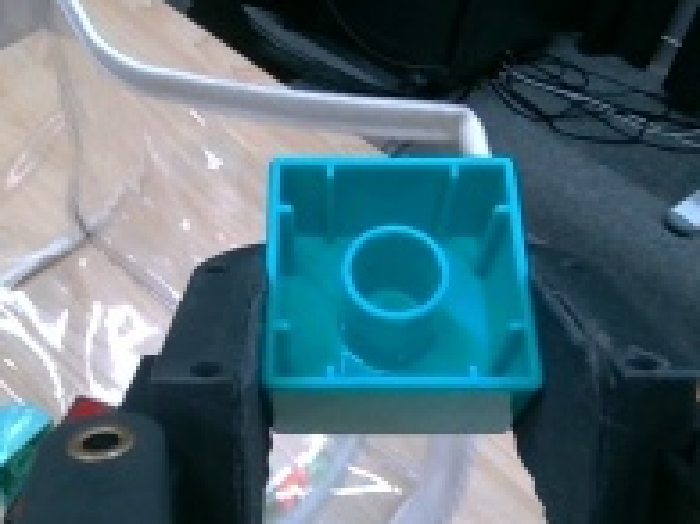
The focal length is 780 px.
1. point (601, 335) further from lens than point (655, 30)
nope
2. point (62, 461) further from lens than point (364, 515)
nope
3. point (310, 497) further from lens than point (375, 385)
yep
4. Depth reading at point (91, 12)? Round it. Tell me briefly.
Roughly 62 cm.
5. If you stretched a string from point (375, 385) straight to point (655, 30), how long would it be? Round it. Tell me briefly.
217 cm or so.
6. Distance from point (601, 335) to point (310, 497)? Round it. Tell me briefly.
Straight line: 29 cm.
